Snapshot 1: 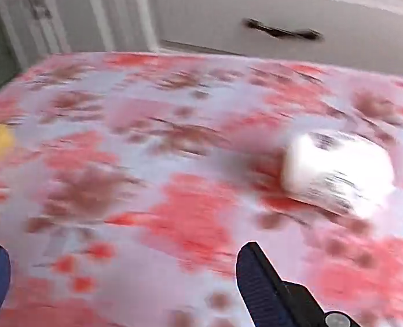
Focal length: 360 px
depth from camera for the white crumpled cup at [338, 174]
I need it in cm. Approx. 20.0 cm.
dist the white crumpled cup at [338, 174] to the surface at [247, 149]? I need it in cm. Approx. 10.6 cm.
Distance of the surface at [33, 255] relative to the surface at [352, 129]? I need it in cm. Approx. 28.2 cm.
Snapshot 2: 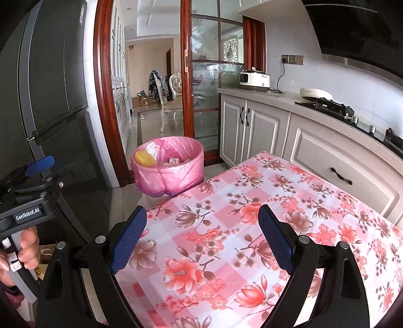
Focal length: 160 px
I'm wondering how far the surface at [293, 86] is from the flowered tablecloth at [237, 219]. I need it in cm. Approx. 134.1 cm.
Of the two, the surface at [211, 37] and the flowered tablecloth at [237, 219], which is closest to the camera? The flowered tablecloth at [237, 219].
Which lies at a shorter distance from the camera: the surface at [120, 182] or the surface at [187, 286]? The surface at [187, 286].
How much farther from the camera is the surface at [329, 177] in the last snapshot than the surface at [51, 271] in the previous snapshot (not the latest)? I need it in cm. 30.9 cm.
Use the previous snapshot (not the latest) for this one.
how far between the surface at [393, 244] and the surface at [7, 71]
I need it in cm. Approx. 162.3 cm.
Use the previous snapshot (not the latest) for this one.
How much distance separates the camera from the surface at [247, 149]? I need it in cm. Approx. 29.5 cm.
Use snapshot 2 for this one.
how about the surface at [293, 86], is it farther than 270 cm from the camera Nope.
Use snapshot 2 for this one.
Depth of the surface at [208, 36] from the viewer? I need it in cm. Approx. 108.1 cm.
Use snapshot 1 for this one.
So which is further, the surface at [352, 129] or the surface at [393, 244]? The surface at [352, 129].
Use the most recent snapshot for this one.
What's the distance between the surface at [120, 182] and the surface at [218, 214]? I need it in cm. Approx. 129.4 cm.
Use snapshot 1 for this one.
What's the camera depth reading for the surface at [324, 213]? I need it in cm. Approx. 23.5 cm.
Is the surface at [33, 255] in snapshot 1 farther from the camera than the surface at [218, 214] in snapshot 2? Nope.
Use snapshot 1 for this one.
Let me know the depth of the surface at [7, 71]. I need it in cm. Approx. 140.2 cm.
